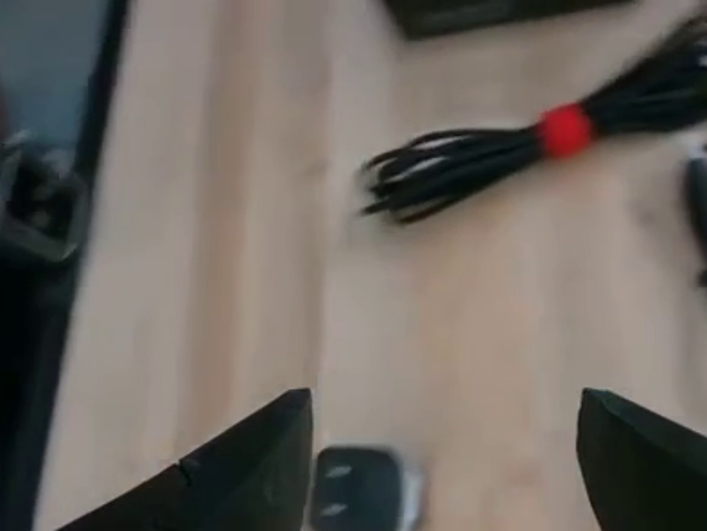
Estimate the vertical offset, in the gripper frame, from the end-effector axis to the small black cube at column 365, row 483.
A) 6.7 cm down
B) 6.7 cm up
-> A) 6.7 cm down
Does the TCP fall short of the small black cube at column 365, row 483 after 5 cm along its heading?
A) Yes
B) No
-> A) Yes
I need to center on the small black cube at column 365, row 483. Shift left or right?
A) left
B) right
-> A) left
